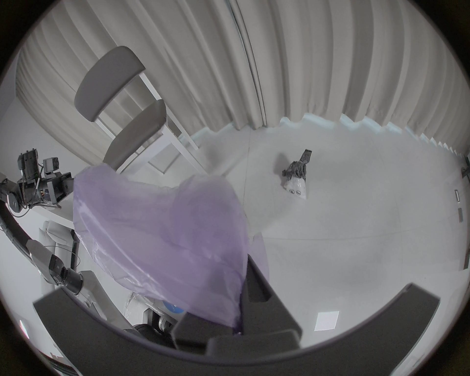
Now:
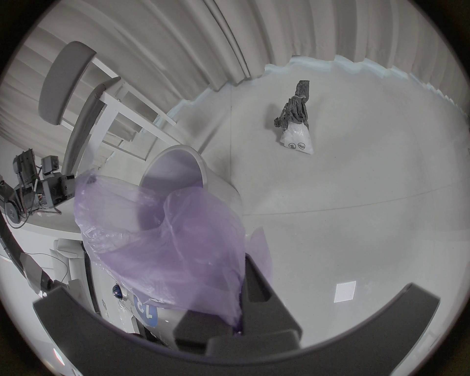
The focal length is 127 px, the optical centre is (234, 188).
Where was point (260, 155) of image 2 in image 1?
[267, 193]
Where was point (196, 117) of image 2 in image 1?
[217, 148]
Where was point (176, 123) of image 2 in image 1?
[198, 148]
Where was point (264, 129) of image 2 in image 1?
[273, 173]
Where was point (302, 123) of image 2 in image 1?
[301, 178]
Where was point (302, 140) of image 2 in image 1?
[299, 189]
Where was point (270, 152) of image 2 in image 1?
[274, 192]
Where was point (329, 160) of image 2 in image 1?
[316, 205]
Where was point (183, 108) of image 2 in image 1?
[205, 135]
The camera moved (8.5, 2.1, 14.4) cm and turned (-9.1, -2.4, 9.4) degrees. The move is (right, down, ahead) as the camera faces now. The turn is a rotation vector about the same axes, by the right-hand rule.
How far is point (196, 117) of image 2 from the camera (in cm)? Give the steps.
Same point in image 1: (217, 148)
Lens distortion: too large to triangulate
Depth by eye: about 63.9 cm
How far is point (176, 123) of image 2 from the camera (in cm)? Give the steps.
Same point in image 1: (198, 148)
Lens distortion: too large to triangulate
Depth by eye: about 70.7 cm
